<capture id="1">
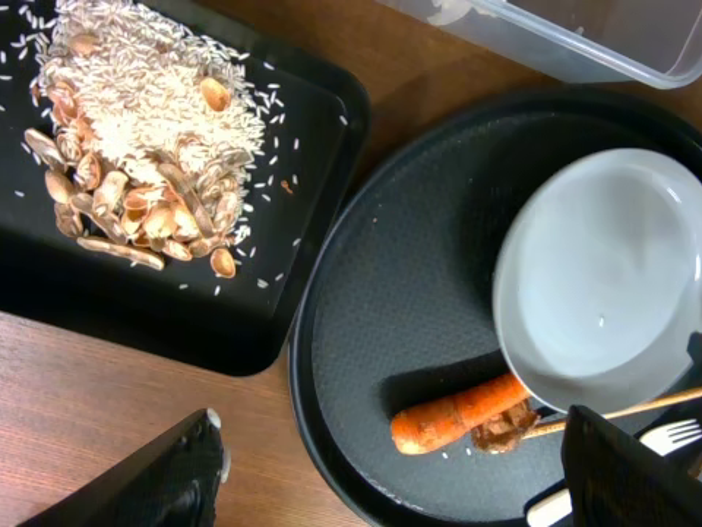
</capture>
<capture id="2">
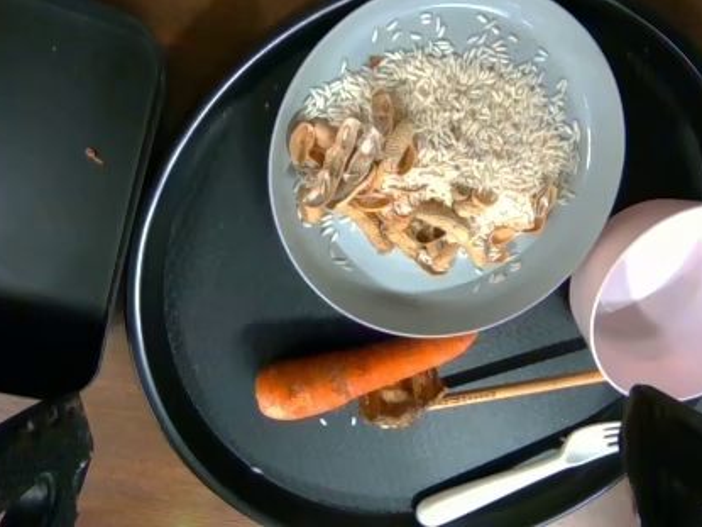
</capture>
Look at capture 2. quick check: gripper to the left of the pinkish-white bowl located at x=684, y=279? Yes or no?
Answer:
yes
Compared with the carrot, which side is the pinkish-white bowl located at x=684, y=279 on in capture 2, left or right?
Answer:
right
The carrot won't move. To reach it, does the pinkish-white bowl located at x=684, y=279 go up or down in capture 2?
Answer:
down
